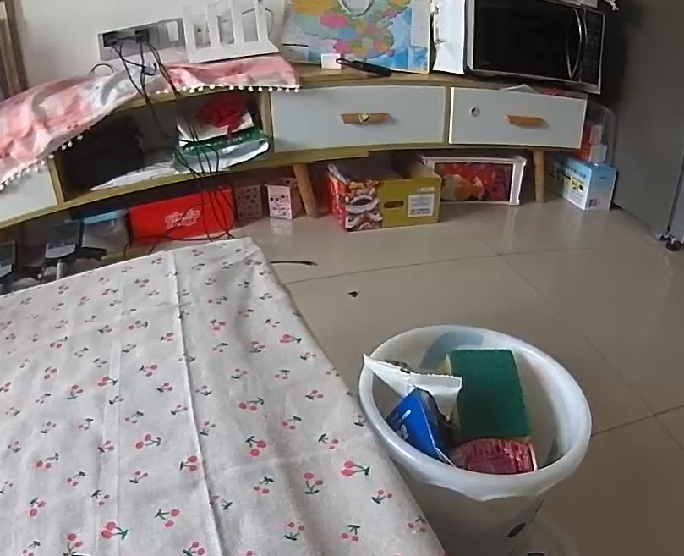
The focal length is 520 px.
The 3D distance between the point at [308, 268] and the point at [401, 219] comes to 0.33 m.
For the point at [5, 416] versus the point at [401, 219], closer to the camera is the point at [5, 416].
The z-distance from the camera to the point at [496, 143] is 1.44 m.
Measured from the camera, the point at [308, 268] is 1.20 m away.
